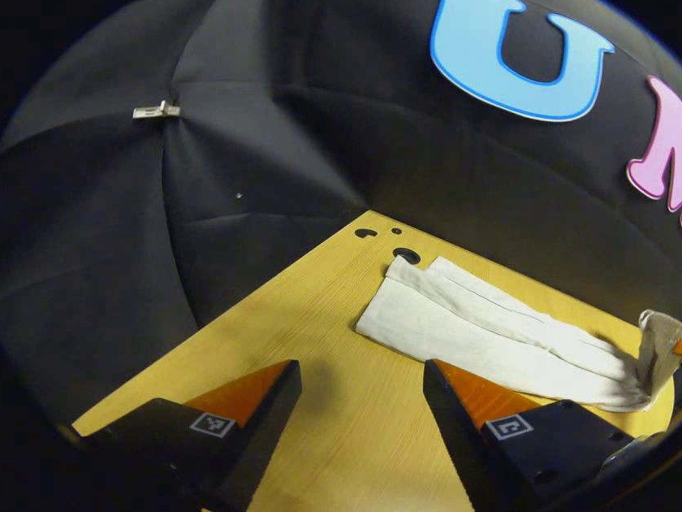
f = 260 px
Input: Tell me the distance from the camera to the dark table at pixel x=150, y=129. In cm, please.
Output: I'd need a view that shows the dark table, and this one doesn't.
